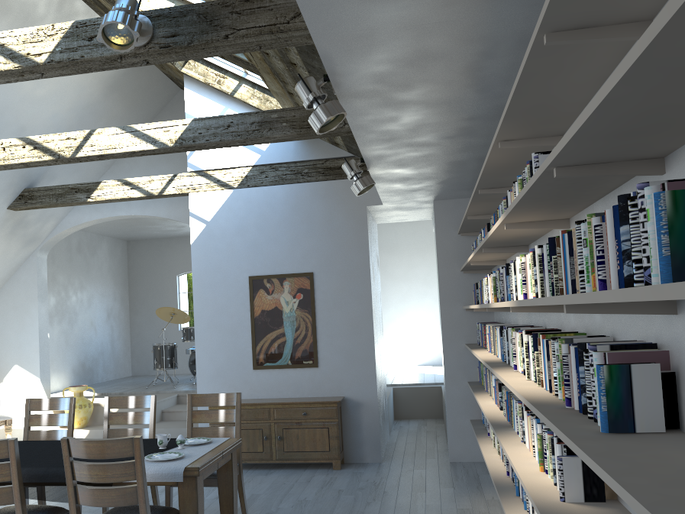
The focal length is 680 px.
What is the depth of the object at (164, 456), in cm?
432.2
